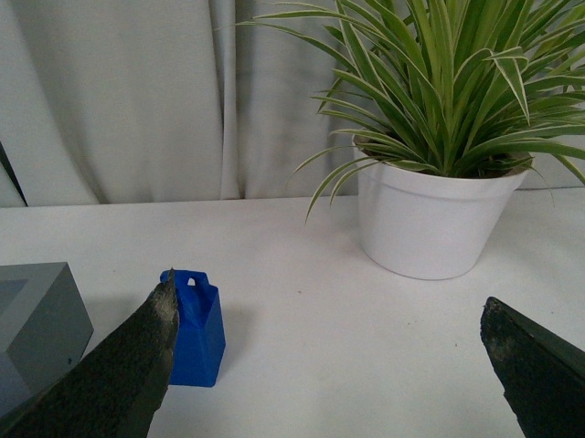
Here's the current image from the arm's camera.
the white pot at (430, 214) sideways distance from gripper (centimeters; use signs: + is right): 12
